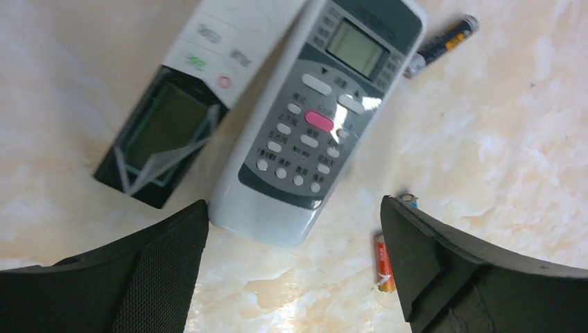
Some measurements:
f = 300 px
Query: To reach the battery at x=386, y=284 in this image, which way should the white remote control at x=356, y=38 go vertically?
Result: Down.
Query: To line up sideways with the battery, should the gripper move to the left or to the right?
Result: Right.
Query: Need to move the gripper away from the white remote control — which way sideways should it go?
Result: Left.
Query: Thinking about the white remote control, would the battery need to go farther away from the camera or closer to the camera to end up in the same spot?
Result: Closer.
